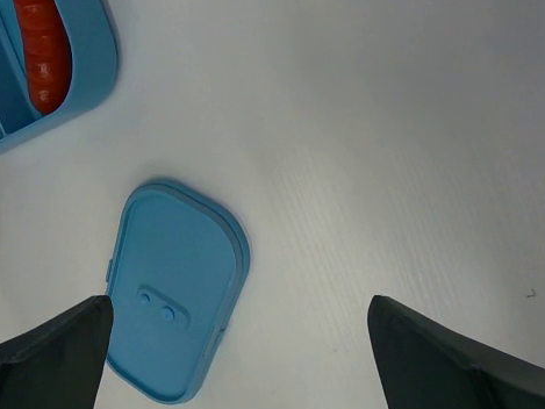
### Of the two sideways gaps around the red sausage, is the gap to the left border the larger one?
No.

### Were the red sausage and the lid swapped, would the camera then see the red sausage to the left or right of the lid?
Right.

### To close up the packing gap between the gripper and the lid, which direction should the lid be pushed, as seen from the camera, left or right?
Right.

